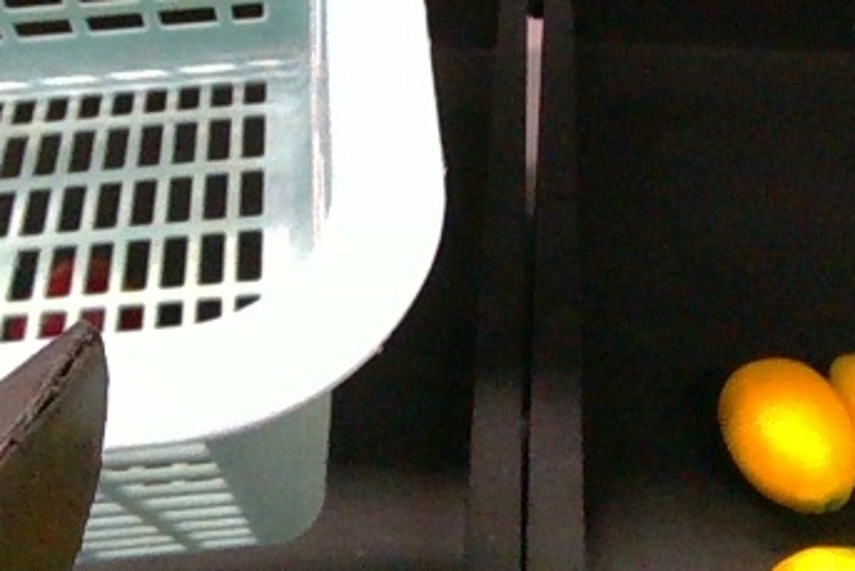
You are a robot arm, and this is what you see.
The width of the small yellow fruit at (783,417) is 2.3 in.
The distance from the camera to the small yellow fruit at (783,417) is 19.2 in.
